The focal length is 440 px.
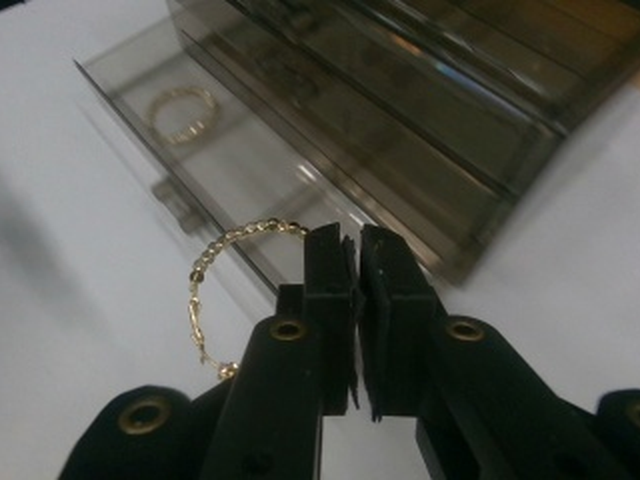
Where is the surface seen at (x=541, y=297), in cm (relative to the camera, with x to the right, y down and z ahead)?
(10.2, 2.6, 20.4)

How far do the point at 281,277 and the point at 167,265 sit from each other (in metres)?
0.057

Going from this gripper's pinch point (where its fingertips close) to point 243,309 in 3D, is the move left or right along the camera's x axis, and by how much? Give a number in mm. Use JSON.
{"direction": "left", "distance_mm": 41}

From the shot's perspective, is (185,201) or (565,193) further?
(565,193)

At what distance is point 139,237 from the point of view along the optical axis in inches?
8.66

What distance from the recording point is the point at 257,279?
20.7 centimetres

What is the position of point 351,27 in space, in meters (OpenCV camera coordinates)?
(0.011, -0.077, 0.156)

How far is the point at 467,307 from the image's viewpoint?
0.661 feet

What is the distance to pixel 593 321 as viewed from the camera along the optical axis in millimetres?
198

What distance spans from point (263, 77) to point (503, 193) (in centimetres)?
13.5

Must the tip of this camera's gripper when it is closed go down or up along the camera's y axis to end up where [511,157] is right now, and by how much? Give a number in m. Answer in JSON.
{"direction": "up", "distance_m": 0.034}

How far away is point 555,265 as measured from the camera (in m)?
0.212

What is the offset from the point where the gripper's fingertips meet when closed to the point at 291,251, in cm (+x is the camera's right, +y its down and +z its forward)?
(-2.0, -0.3, 10.3)

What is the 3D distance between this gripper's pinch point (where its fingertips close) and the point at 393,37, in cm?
8.3

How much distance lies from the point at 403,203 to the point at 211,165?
110 mm

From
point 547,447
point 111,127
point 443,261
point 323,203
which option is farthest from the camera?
point 111,127

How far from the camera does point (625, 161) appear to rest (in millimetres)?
241

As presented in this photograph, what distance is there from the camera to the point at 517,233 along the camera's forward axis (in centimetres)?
22.0

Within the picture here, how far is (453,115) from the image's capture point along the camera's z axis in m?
0.143

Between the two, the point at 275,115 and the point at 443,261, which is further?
the point at 275,115

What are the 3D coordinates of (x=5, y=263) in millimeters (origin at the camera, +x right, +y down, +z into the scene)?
(-159, 12, 213)

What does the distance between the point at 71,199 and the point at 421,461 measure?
216mm

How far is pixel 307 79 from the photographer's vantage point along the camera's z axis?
194 mm

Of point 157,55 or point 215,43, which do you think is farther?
point 157,55

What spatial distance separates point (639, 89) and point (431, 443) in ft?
0.957

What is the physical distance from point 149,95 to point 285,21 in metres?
0.135

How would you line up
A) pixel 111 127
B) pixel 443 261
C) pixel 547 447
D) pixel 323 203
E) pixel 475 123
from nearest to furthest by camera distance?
pixel 547 447, pixel 475 123, pixel 443 261, pixel 323 203, pixel 111 127
